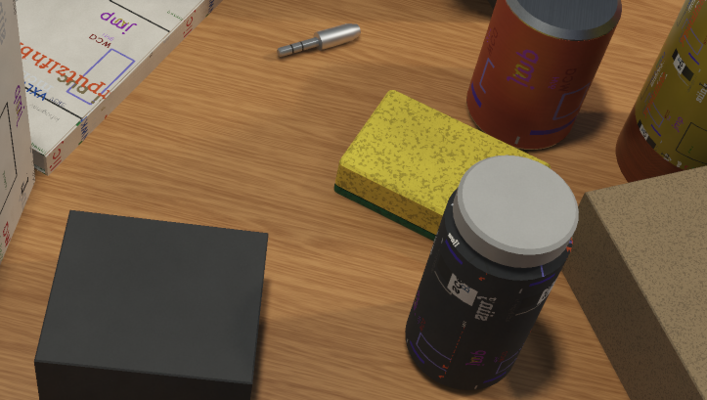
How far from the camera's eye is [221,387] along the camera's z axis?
23.66 inches

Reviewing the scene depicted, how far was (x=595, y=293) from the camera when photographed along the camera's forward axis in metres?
0.69

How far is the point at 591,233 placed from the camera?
682 mm

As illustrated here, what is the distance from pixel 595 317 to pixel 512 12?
186 millimetres

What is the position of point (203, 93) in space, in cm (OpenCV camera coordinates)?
(-9.7, -6.9, 77.1)

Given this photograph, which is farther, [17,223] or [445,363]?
[17,223]

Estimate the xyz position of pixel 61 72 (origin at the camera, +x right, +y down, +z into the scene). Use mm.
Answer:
(-182, -79, 739)

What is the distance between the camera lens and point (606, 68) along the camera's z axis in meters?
0.84

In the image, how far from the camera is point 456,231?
580mm

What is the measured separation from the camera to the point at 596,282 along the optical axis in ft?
2.25

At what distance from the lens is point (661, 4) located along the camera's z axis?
0.89 meters

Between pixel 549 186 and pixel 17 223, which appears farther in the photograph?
pixel 17 223

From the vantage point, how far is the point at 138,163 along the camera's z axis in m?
0.73

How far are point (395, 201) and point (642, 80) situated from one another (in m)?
0.23

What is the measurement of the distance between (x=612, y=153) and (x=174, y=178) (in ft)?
0.95

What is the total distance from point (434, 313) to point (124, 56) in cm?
27.5
